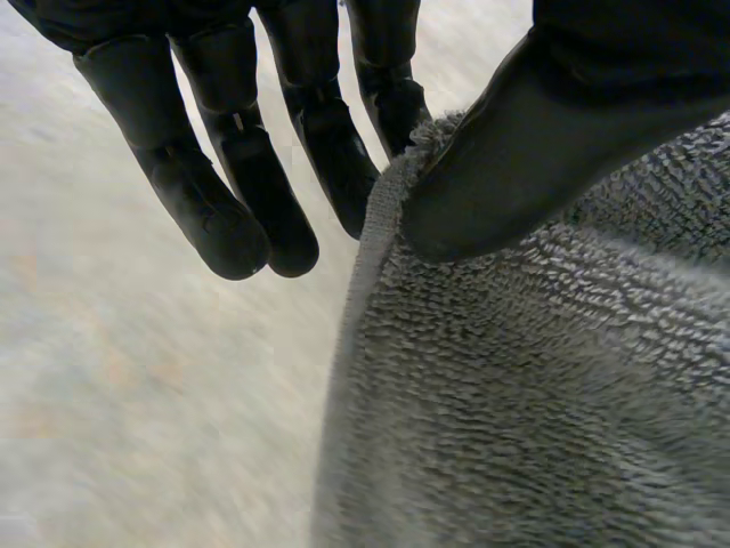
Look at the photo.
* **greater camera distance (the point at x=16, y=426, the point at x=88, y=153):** The point at x=88, y=153.
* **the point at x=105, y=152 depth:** 56.7 cm.
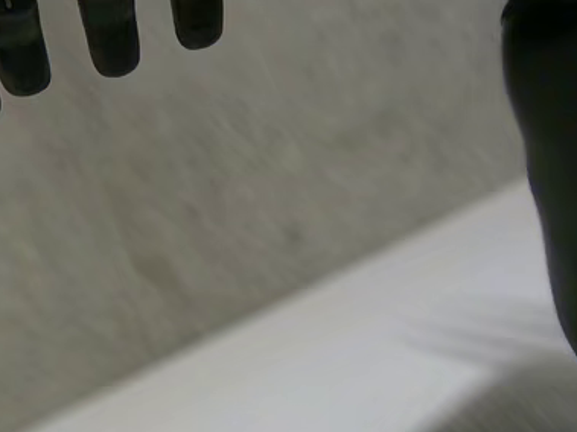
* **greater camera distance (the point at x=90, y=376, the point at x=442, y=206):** The point at x=442, y=206.
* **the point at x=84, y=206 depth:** 63.6 cm.
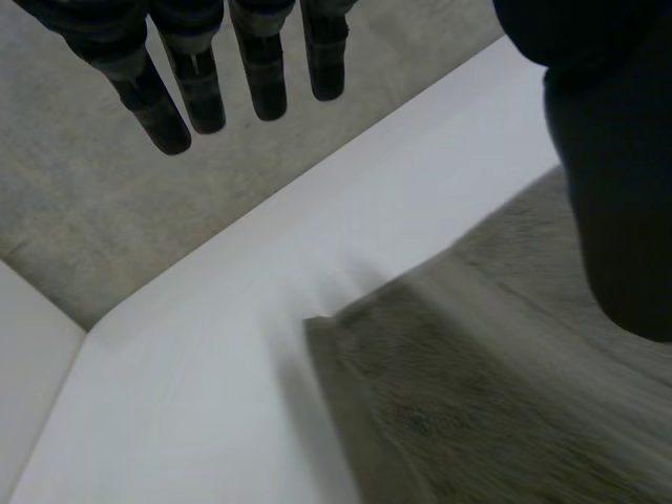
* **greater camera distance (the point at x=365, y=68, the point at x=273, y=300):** The point at x=365, y=68.
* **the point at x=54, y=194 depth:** 52.6 cm.
